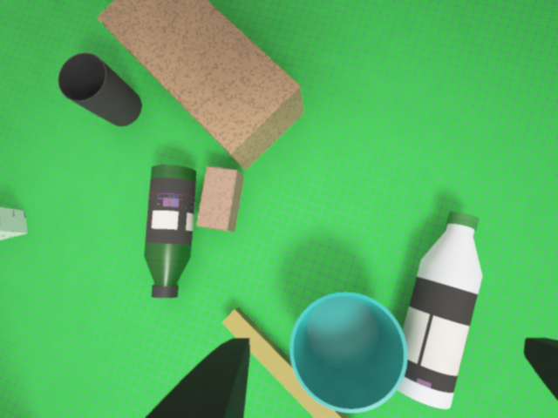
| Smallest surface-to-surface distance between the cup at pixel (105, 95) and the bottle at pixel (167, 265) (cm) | 8.3 cm |
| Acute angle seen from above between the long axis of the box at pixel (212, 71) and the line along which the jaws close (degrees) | 46 deg |
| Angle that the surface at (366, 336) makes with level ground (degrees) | 0 deg |
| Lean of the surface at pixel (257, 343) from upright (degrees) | 90 deg |
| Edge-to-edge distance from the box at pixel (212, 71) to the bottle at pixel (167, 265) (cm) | 4.3 cm |
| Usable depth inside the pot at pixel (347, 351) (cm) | 8.4 cm |
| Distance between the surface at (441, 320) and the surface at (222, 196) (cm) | 26.1 cm |
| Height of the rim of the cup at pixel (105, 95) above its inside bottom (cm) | 8.2 cm |
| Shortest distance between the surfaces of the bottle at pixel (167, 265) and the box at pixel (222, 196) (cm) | 1.0 cm |
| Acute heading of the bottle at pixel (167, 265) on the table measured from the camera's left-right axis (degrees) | 88 deg |
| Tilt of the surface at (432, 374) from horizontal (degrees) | 5 deg |
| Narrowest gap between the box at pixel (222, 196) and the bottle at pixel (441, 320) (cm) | 21.3 cm |
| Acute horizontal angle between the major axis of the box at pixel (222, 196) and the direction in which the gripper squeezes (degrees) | 81 deg |
